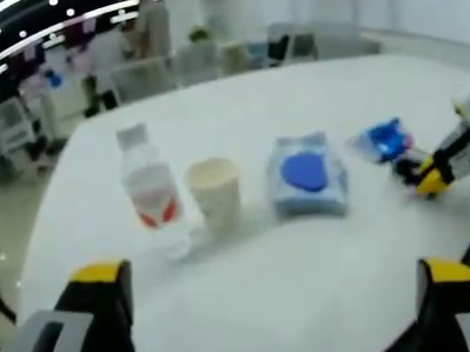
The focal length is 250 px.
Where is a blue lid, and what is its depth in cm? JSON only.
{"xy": [303, 170], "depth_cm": 42.2}
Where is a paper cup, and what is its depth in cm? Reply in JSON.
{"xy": [211, 178], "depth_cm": 30.5}
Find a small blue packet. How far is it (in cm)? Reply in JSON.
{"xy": [386, 140], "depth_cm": 48.5}
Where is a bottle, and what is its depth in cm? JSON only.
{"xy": [149, 181], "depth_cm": 23.1}
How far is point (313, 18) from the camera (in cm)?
309.2
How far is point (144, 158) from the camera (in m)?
0.227
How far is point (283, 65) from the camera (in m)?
2.520
